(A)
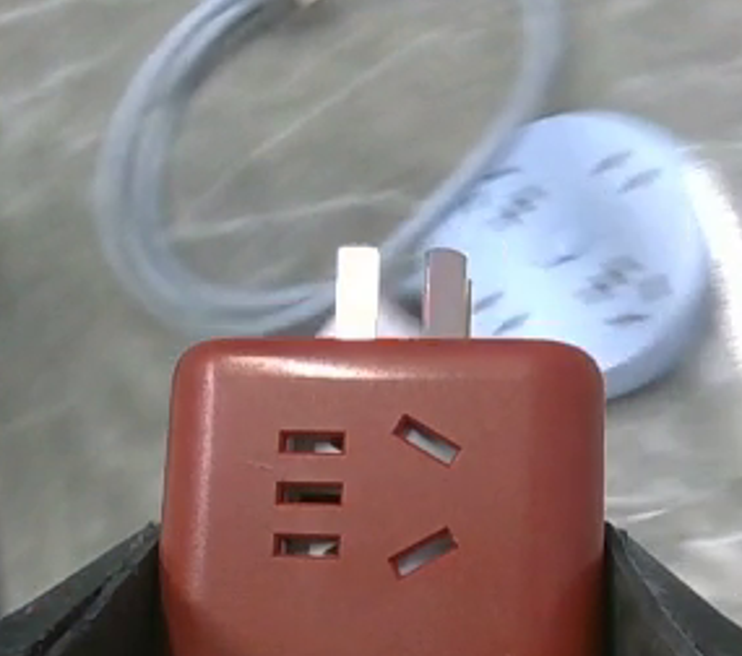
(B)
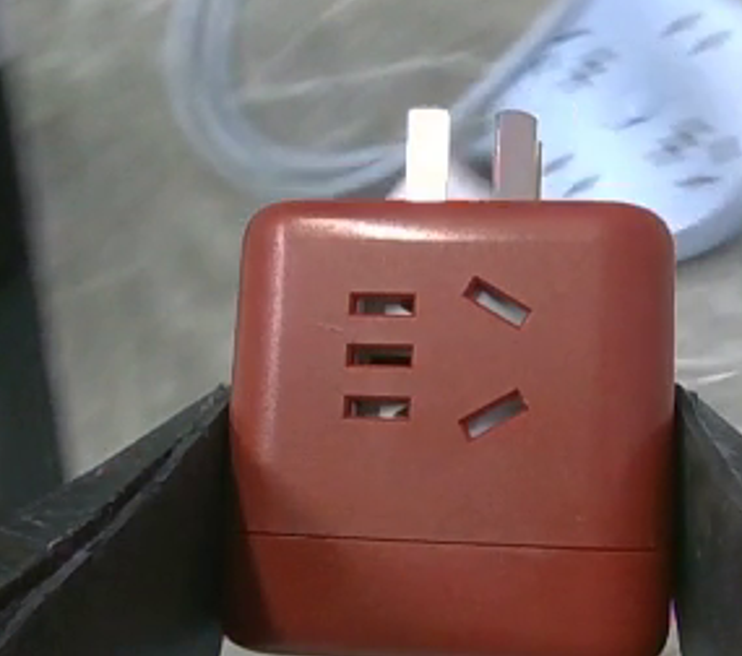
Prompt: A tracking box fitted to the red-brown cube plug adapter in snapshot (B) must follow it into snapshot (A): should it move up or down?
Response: Down

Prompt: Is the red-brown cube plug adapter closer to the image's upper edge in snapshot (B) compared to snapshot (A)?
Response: Yes

